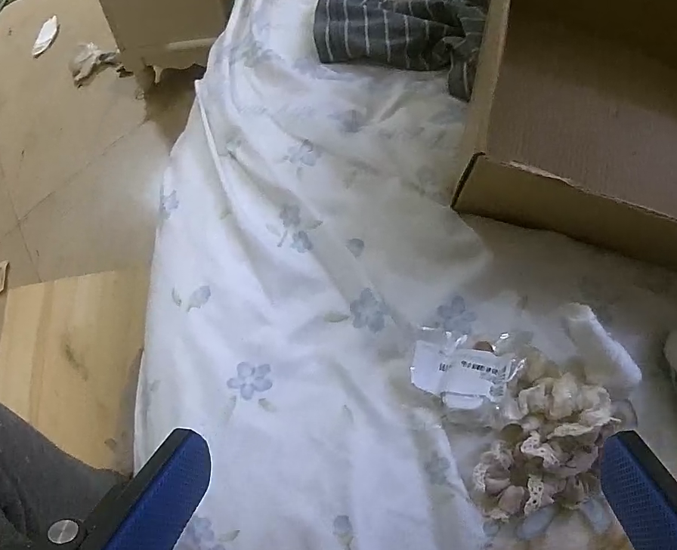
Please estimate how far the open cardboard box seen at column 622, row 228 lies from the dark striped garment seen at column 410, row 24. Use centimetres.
Approximately 23.7 centimetres.

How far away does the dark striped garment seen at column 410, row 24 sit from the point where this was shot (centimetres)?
Approximately 33.8 centimetres.

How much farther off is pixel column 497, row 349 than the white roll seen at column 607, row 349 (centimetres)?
Approximately 4.4 centimetres.

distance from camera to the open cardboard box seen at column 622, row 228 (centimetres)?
Approximately 21.7 centimetres.

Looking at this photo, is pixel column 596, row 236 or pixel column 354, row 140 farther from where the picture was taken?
Pixel column 354, row 140.

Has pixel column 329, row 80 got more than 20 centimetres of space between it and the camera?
Yes.

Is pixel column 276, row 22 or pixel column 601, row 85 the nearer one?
Pixel column 601, row 85.

